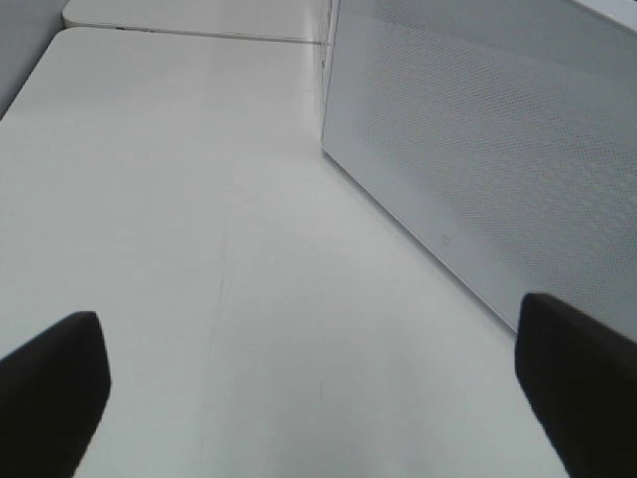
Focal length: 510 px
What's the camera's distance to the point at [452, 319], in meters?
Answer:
0.44 meters
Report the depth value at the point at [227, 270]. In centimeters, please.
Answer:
45 centimeters
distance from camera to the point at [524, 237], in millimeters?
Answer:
381 millimeters
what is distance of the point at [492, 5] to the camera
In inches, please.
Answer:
13 inches
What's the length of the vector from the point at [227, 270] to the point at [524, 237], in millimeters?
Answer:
244 millimeters
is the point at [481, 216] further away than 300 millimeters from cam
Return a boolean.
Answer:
true
